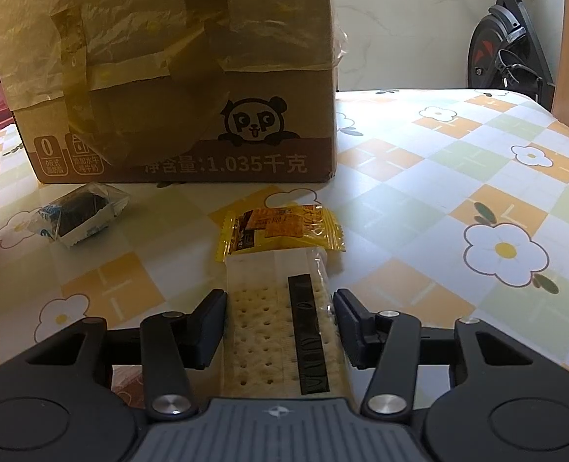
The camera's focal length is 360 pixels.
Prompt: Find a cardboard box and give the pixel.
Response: (164, 55)

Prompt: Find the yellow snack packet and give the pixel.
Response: (282, 227)

